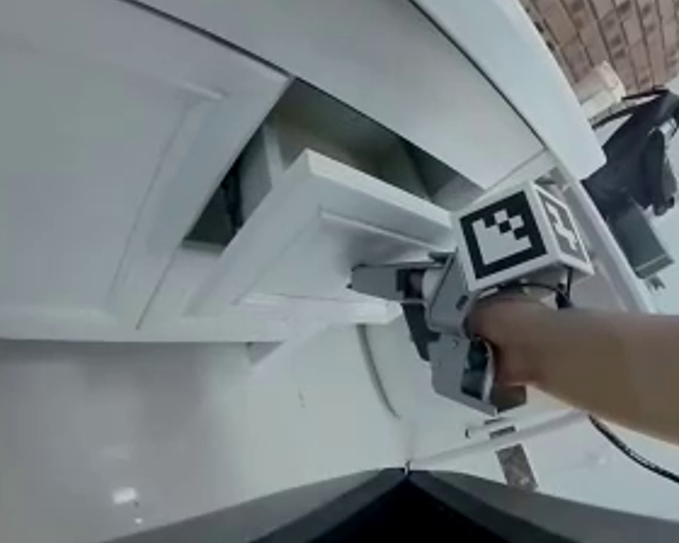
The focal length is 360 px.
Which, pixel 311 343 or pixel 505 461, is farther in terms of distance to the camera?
pixel 505 461

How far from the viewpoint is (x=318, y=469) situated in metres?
0.800

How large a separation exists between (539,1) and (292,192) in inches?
40.92

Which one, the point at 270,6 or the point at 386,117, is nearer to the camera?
the point at 270,6

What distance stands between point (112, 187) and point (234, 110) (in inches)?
4.93

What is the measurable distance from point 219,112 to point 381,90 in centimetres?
13.1

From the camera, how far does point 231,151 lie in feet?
0.993

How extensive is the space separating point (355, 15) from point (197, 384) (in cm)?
70.9

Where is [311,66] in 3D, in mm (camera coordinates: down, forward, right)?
(-151, 254, -24)

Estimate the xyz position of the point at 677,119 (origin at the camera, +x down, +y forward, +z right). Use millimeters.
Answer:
(-468, 756, 967)

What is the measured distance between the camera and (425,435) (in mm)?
1054

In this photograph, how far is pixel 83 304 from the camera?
41.9 cm

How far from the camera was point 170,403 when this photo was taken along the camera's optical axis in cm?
67.1

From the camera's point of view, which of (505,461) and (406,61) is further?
(505,461)

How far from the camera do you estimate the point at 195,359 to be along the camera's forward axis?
2.442 feet

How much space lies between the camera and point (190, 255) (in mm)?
405

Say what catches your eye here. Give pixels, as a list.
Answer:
- cabinet doors (35, 158)

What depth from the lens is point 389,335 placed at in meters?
1.030
